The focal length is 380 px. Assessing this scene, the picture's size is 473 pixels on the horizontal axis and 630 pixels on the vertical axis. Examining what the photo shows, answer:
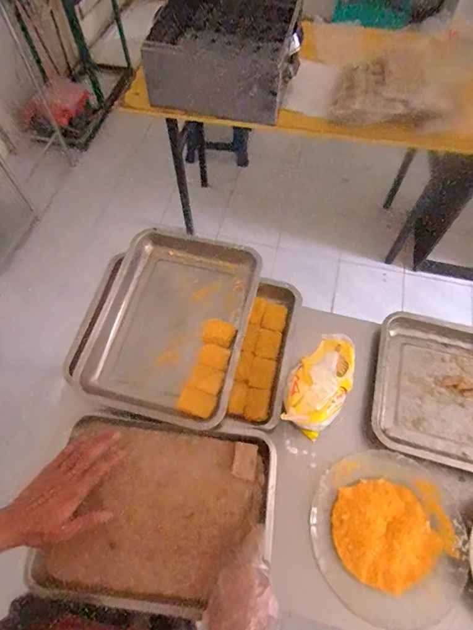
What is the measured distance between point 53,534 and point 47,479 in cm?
7.4

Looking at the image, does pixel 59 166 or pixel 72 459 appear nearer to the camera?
pixel 72 459

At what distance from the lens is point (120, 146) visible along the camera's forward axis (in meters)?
2.012

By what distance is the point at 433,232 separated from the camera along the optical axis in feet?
5.333

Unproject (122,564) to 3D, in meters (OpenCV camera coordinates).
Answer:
(-0.167, 0.365, 0.557)

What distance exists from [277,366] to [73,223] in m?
1.657

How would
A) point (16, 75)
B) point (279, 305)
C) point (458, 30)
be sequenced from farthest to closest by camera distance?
1. point (16, 75)
2. point (458, 30)
3. point (279, 305)

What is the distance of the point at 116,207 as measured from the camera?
6.514 feet

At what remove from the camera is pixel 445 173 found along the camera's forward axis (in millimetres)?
1464

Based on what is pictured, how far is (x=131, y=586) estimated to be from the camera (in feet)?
1.794

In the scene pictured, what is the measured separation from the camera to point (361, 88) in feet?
3.419

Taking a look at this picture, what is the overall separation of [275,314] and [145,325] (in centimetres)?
24.5

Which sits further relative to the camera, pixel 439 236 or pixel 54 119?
pixel 54 119

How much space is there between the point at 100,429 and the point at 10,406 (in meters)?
1.388

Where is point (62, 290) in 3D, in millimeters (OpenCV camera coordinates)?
(-835, -117, 1828)

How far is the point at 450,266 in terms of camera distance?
1.663 meters

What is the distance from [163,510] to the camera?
587 mm

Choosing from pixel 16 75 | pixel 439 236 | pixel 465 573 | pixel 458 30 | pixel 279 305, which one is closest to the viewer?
pixel 465 573

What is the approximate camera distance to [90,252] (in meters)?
1.913

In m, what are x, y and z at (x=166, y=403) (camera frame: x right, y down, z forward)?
(-0.116, 0.148, 0.635)

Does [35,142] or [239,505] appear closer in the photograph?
[239,505]

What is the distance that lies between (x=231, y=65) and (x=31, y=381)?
5.139 ft

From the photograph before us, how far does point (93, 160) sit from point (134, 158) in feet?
0.746
